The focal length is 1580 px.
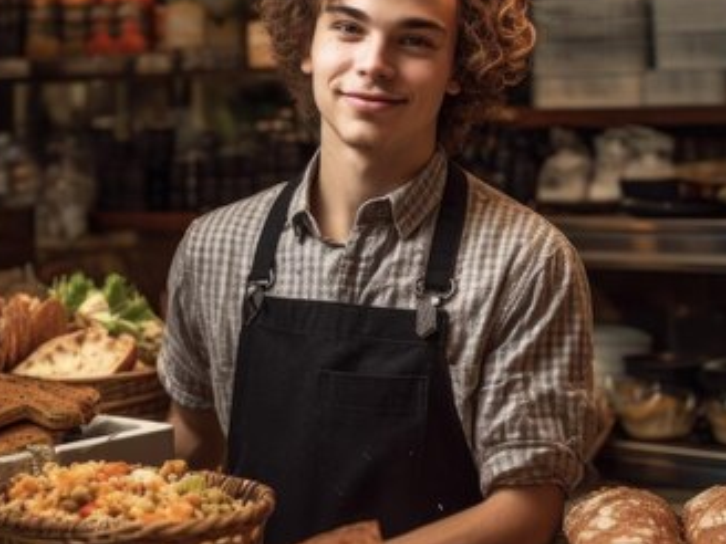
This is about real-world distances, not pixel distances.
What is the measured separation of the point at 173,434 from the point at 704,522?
987 mm

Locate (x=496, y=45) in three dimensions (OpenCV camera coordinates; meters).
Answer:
(0.23, -0.38, 2.65)

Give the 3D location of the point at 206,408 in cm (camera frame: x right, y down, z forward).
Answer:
(-29, 25, 291)

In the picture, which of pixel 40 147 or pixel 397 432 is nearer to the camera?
pixel 397 432

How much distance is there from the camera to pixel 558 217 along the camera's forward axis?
4.55 metres

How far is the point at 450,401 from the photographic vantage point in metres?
2.48

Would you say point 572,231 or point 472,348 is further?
point 572,231

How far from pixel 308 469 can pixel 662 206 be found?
6.86 ft

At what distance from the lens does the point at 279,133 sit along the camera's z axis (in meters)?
5.77

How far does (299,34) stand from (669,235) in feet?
5.95

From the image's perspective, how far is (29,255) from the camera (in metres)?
5.35

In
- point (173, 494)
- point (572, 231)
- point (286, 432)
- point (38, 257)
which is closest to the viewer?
point (173, 494)

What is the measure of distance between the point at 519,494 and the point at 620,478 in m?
2.05

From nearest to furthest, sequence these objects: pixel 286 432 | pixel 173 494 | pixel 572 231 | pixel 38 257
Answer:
pixel 173 494 < pixel 286 432 < pixel 572 231 < pixel 38 257

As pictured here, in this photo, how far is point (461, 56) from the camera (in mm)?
2663

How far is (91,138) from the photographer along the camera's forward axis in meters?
6.35

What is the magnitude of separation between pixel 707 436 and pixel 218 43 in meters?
2.59

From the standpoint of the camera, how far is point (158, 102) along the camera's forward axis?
6786 millimetres

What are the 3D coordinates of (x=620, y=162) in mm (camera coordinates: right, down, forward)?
(782, -332, 4759)

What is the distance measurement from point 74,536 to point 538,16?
10.8 feet

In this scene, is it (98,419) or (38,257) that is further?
(38,257)

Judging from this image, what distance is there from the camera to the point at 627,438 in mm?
4358
